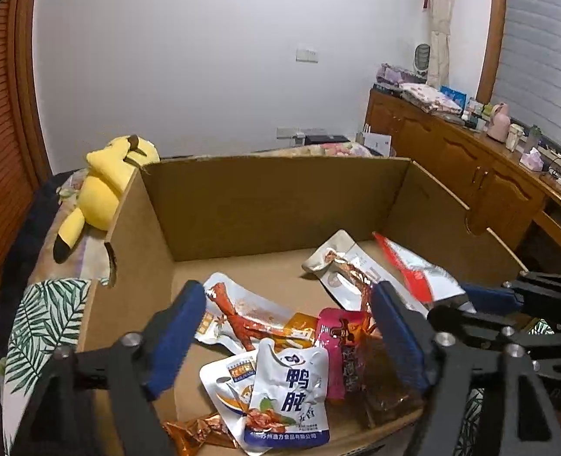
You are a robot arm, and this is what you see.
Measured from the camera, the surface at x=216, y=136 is 180 centimeters away.
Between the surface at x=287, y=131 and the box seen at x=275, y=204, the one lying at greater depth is the surface at x=287, y=131.
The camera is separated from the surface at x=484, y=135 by 119 centimeters.
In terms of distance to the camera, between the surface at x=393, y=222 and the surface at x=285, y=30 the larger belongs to the surface at x=285, y=30.
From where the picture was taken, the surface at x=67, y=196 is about 73 centimeters away.
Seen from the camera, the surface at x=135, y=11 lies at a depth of 104 centimeters.
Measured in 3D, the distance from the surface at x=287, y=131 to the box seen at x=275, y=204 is 180 centimeters.
